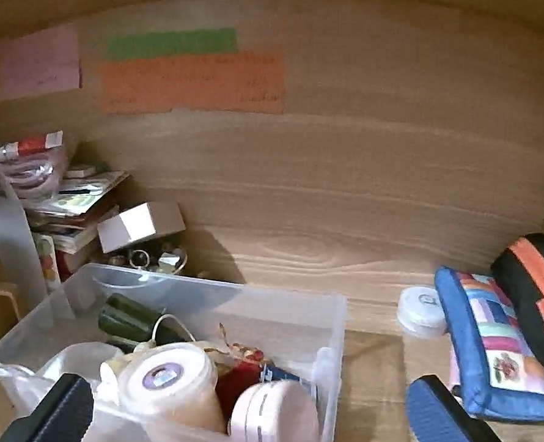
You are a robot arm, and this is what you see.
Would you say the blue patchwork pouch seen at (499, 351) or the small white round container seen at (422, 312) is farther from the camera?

small white round container

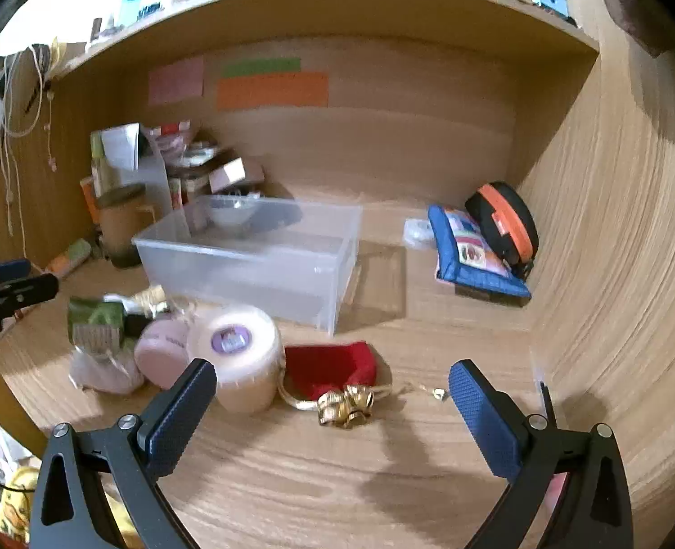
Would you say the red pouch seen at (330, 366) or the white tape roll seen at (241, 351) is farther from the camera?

red pouch

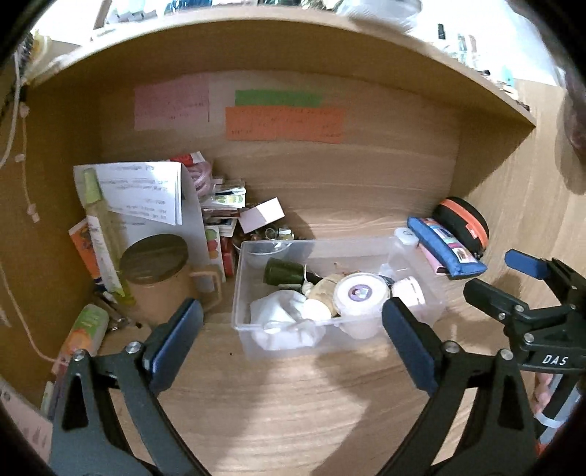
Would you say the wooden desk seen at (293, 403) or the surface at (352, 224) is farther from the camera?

surface at (352, 224)

